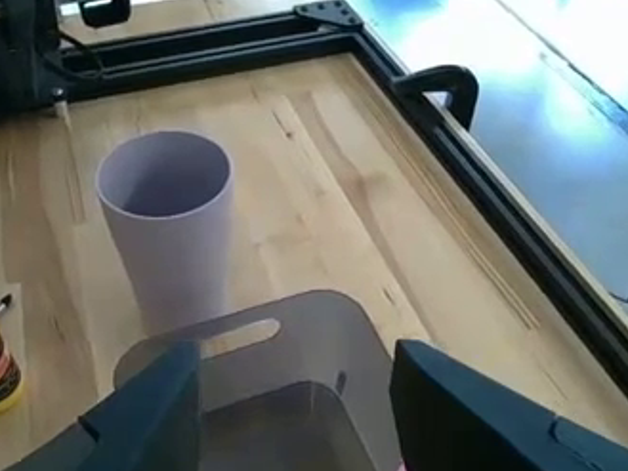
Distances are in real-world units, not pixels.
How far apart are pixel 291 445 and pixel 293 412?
0.02 metres

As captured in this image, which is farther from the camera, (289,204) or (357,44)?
(357,44)

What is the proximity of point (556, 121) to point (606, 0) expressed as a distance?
95.1 cm

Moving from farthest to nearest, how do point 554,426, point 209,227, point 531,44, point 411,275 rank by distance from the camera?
point 531,44 → point 411,275 → point 209,227 → point 554,426

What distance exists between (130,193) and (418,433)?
12.13 inches

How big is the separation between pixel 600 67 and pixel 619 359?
222.1cm

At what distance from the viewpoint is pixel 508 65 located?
234.9 centimetres

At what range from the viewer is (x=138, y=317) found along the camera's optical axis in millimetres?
425

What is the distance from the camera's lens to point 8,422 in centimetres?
36.3

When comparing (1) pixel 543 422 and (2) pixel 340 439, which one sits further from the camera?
(2) pixel 340 439

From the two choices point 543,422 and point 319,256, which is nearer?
point 543,422

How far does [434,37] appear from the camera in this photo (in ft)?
8.11

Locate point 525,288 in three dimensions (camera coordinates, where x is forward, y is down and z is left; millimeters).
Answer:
(468, 40, -153)

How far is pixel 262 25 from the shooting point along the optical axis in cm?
68.5

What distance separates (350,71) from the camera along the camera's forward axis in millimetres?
659

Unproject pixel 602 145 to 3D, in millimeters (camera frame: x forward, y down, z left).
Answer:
(2037, -278, -890)

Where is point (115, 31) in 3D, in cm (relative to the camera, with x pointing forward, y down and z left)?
(67.2, -22.7, 22.1)

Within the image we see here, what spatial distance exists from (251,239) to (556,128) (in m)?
1.84

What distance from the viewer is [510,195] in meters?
0.51

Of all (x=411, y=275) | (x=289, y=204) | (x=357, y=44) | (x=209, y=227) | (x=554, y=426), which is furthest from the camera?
(x=357, y=44)

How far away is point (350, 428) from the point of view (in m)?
0.38

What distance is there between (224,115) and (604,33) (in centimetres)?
237.7

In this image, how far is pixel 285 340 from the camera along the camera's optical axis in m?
0.36
